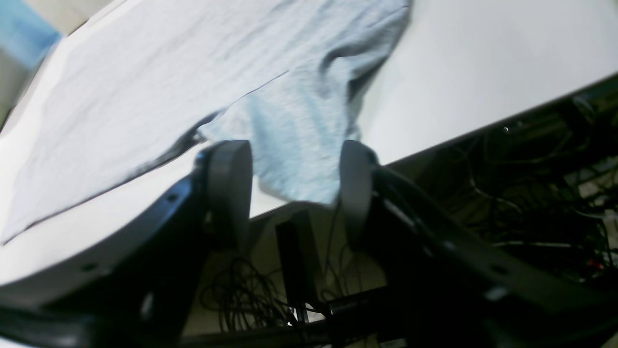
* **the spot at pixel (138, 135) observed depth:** 33.1 centimeters.
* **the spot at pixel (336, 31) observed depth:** 28.7 centimeters.
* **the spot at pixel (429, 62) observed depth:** 23.1 centimeters.
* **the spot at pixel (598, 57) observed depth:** 18.5 centimeters.
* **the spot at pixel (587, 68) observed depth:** 18.4 centimeters.
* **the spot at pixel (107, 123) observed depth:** 37.0 centimeters.
